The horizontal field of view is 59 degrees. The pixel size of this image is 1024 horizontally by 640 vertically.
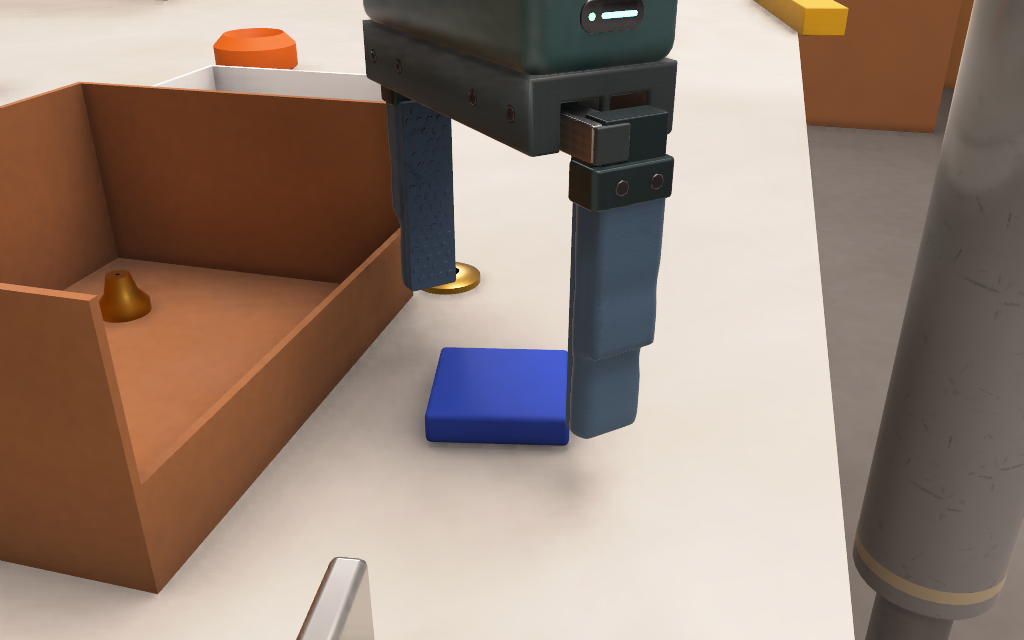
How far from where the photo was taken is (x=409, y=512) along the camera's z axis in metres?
0.28

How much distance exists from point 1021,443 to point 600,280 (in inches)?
20.97

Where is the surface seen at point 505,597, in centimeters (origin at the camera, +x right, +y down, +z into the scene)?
(-0.2, 7.6, 24.7)

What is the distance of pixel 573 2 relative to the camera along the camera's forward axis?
21.5 centimetres

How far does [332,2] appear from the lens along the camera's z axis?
4.298ft

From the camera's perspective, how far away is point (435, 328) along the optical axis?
0.39 metres

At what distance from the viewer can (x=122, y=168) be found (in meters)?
0.43

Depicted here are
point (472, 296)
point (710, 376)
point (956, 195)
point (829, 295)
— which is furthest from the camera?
point (829, 295)

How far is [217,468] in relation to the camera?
0.27 meters

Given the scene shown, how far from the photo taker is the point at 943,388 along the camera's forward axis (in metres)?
0.64

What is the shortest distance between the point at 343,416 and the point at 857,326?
6.449 ft

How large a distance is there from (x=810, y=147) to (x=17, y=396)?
3493 millimetres

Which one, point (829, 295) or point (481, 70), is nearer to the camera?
point (481, 70)

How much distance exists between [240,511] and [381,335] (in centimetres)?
12.1

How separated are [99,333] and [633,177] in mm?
135

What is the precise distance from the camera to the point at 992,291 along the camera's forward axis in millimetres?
593

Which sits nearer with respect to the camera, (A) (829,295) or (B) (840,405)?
(B) (840,405)

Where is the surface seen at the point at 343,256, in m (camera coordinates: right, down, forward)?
(-0.078, -0.030, 0.418)

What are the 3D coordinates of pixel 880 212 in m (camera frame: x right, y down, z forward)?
(1.139, -0.332, 2.778)

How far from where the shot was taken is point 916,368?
2.148 ft

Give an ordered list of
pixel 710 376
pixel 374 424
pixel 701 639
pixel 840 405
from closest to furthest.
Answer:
pixel 701 639, pixel 374 424, pixel 710 376, pixel 840 405

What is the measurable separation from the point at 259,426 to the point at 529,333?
0.13 metres
